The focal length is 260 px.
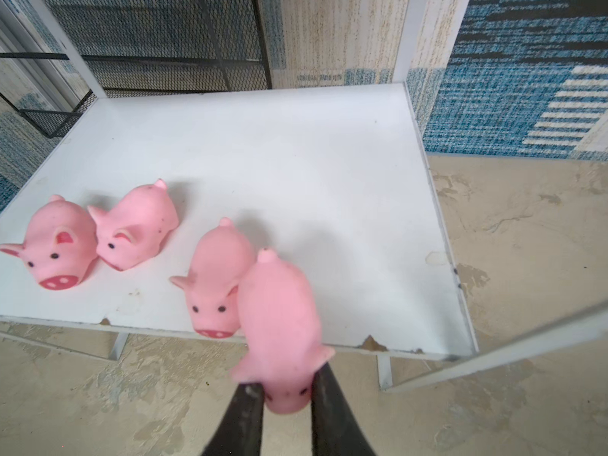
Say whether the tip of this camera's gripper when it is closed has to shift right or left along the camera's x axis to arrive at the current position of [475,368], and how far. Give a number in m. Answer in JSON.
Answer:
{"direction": "right", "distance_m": 0.071}

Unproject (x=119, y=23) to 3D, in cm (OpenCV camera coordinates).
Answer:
(-26.4, -27.3, 34.6)

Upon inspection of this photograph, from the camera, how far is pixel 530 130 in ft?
1.28

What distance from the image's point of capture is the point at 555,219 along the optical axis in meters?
0.33

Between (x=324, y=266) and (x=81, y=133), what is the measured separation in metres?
0.24

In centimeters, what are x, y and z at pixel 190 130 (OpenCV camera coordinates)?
(-9.3, -7.5, 20.3)

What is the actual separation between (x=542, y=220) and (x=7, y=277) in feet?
1.66

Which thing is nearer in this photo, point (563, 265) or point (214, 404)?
point (214, 404)

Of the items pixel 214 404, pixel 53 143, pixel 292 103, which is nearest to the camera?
pixel 292 103

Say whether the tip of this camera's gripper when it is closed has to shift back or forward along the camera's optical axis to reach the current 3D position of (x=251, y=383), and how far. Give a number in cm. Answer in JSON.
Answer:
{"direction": "back", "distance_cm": 1.8}

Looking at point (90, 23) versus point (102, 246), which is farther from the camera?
point (90, 23)

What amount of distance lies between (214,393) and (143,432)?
70 millimetres

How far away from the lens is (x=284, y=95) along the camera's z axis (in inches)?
8.66

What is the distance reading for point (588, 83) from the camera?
0.34 meters

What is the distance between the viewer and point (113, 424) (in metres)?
0.24

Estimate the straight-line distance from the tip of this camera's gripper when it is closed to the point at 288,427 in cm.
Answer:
18.2

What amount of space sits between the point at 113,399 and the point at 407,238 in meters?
0.31

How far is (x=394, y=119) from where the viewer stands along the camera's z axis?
0.19m

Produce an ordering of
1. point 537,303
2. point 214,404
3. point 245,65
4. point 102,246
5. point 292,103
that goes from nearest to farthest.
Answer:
point 102,246 → point 292,103 → point 214,404 → point 537,303 → point 245,65

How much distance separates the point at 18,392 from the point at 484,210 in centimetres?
57.1

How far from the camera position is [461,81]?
355 mm

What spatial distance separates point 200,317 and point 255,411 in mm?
48

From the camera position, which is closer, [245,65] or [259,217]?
[259,217]

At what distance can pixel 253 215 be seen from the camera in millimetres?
154

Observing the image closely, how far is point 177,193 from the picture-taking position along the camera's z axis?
0.548 feet

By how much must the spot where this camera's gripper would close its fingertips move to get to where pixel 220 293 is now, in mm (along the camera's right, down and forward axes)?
(-28, -24, 10)

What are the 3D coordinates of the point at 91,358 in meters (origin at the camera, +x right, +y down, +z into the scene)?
(-0.235, 0.135, 0.270)
